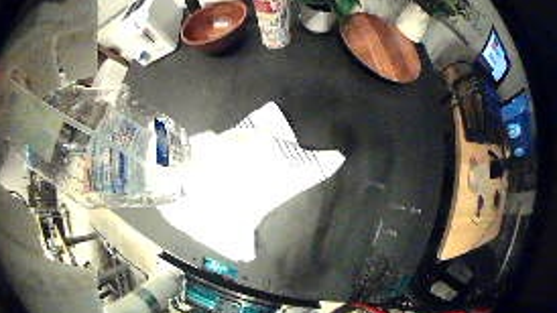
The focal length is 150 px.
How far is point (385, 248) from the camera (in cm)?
26.3
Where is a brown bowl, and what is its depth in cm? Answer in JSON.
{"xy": [212, 29], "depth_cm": 37.4}
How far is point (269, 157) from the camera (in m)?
0.291
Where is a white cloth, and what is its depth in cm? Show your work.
Position in the image: (244, 169)
Opposite edges: (197, 134), (276, 207)
Size in pixels = sqrt((276 - 197)^2 + (207 - 134)^2) = 108 px
Real size ≈ 21.9 cm
Depth = focal length * real size / size in pixels = 150 * 21.9 / 108 = 30.4 cm
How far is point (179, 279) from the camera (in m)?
0.408
